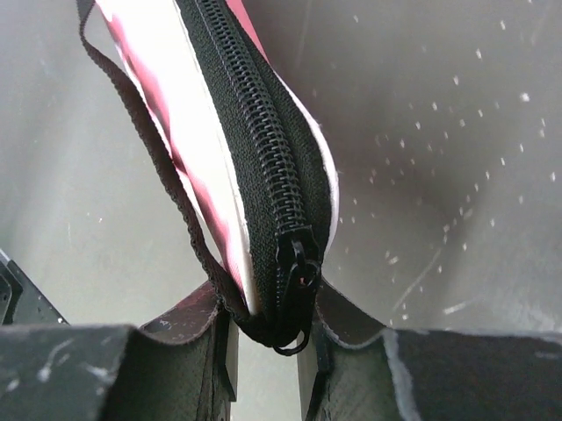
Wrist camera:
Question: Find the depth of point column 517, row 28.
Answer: 15.8 cm

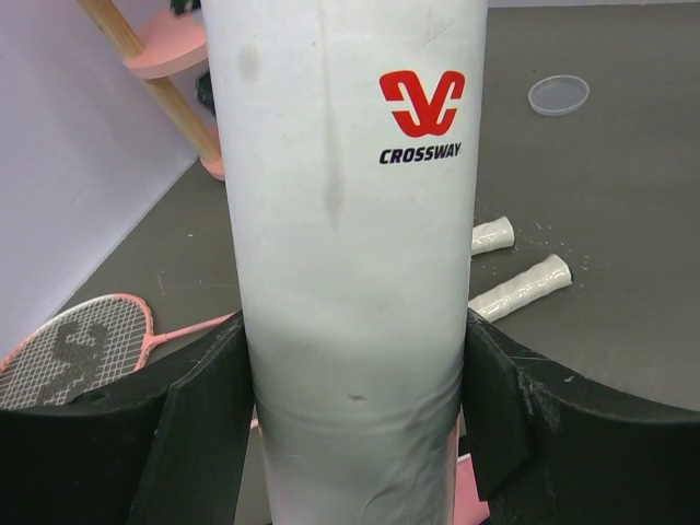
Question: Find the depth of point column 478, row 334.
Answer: 11.7 cm

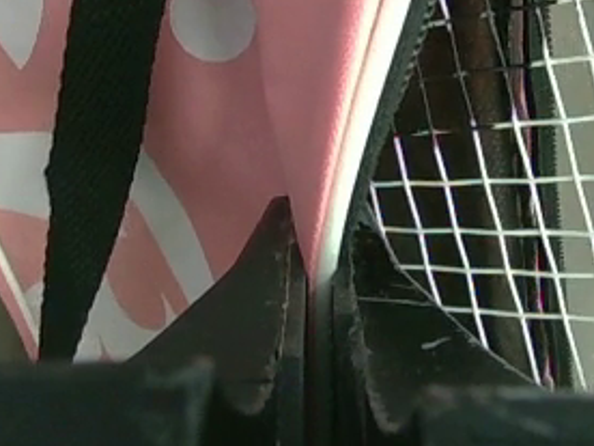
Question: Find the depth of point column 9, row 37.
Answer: 17.8 cm

